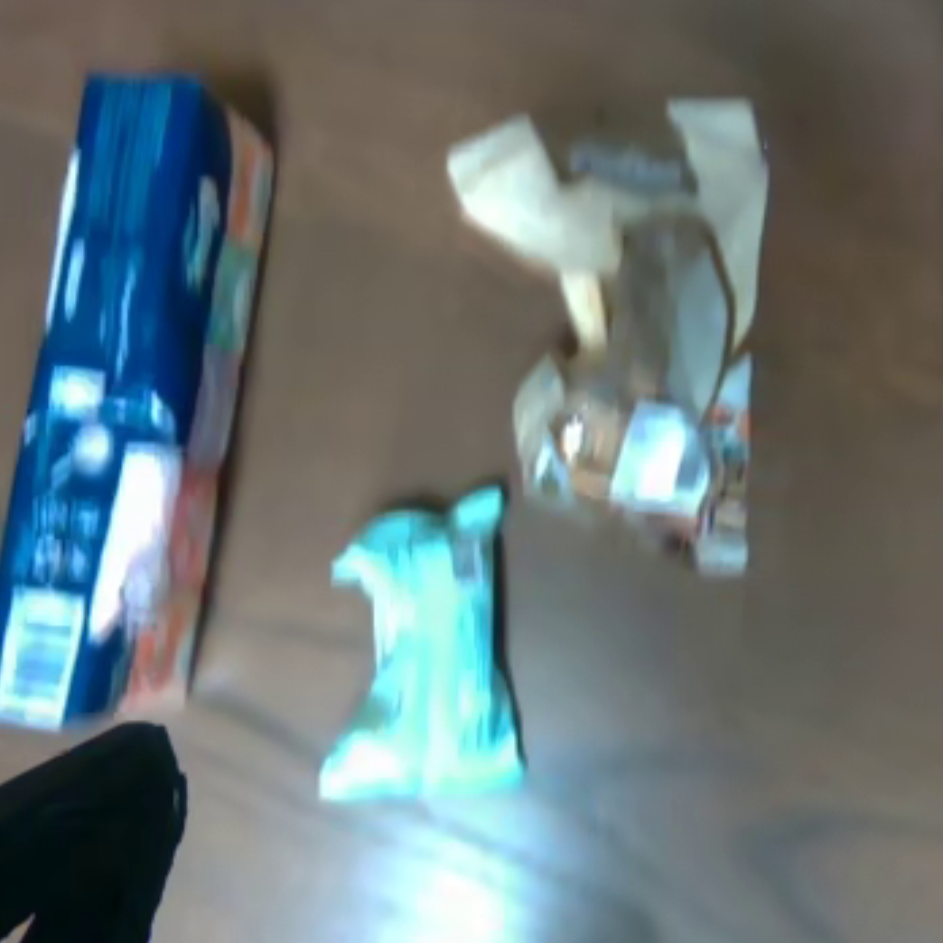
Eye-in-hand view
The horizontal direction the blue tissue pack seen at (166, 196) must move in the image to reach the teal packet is right.
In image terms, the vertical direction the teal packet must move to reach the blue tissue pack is up.
